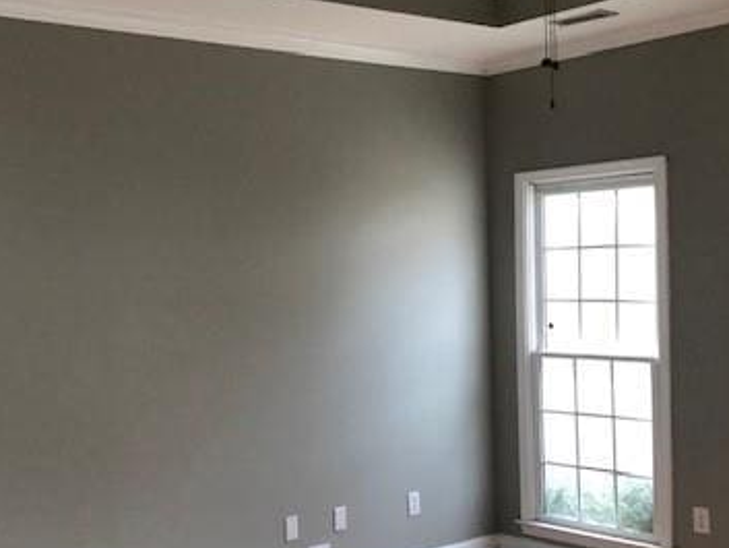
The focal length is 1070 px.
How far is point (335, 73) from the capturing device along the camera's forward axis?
207 inches

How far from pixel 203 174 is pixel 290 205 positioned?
1.65 ft

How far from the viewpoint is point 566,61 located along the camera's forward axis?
5.53 meters

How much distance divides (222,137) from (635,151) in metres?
1.98

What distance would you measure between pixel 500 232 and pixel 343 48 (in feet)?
4.51

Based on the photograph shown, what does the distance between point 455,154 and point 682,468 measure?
6.50 feet

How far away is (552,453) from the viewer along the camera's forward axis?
5.74 metres

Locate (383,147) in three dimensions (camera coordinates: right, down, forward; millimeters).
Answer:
(91, -637, 5479)

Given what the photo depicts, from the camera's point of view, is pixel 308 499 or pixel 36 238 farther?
pixel 308 499

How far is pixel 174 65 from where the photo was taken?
4643 mm

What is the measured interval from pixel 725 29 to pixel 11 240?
127 inches

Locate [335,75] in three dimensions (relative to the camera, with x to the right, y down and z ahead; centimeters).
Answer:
(-14, -96, 526)

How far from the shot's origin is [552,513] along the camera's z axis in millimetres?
5724

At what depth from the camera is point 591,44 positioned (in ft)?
17.6

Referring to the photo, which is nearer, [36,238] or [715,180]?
[36,238]

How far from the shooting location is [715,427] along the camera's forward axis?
4.97m

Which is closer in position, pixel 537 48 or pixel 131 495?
pixel 131 495

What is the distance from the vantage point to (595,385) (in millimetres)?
5503

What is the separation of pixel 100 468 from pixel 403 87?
8.18 ft

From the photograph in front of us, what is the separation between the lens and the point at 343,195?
5293 mm

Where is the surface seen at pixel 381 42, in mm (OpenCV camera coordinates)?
(76, -1121, 5261)
